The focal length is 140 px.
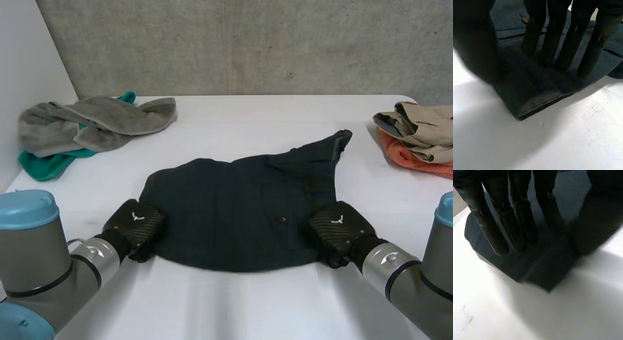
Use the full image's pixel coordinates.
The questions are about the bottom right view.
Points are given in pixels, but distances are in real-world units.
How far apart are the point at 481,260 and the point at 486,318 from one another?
0.091 m

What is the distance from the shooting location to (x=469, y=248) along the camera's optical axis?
0.832ft

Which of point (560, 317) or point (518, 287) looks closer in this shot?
point (560, 317)

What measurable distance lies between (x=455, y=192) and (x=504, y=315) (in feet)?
2.117

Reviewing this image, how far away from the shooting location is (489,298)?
144mm

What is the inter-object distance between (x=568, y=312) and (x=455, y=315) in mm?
119

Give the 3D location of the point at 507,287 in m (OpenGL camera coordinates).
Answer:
(-0.032, -0.034, -0.146)

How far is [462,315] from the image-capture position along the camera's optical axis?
0.142 meters

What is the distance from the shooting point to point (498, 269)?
172mm

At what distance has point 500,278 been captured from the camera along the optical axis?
6.23 inches

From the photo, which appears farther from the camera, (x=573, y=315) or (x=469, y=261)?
(x=469, y=261)

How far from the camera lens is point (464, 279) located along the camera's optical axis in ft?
0.611

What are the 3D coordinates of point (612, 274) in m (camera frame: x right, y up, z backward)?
(0.063, -0.016, -0.116)

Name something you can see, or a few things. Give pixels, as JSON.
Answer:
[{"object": "garment", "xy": [547, 269]}]

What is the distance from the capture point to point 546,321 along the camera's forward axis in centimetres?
10.7

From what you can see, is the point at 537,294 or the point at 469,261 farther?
the point at 469,261

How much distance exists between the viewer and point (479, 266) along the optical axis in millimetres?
188
